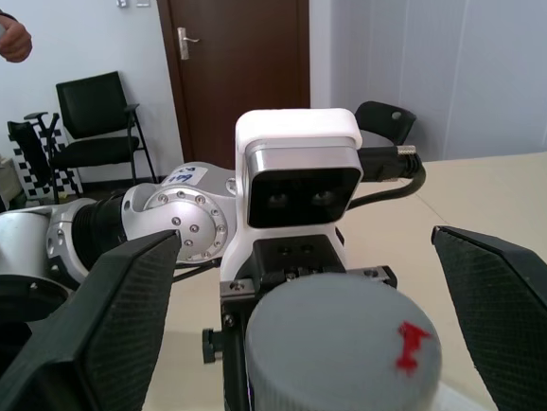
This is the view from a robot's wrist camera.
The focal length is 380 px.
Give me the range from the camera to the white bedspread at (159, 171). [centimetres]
I'd need a view that shows the white bedspread, and this one doesn't.
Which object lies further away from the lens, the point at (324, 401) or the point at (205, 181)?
the point at (205, 181)
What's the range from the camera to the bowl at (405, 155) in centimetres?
The camera can't see the bowl from here.
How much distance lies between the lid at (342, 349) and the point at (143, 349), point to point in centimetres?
4.0 centimeters
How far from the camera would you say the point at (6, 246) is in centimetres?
23.6 centimeters
